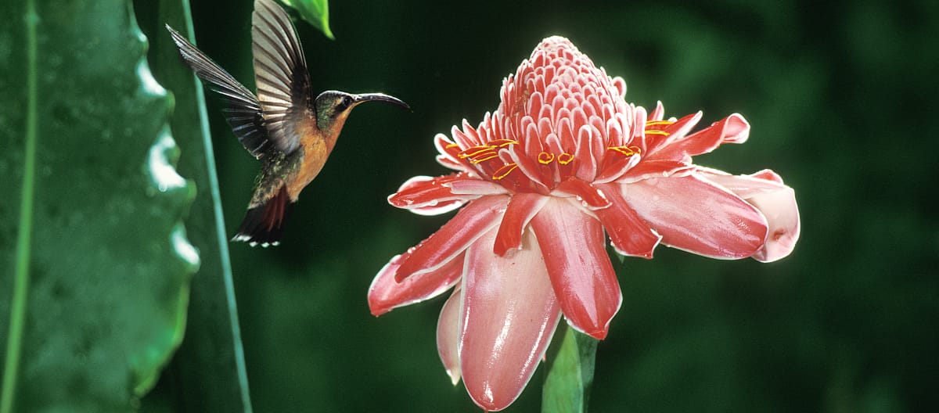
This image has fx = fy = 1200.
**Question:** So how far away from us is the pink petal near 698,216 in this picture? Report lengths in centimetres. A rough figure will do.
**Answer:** 49

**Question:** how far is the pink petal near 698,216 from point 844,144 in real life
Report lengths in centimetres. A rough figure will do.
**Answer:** 22

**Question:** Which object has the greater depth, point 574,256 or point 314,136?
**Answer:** point 314,136

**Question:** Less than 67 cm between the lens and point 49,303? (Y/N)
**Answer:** Y

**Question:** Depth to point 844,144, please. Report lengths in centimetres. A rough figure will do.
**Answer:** 68

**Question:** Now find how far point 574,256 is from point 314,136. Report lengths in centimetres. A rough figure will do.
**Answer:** 15

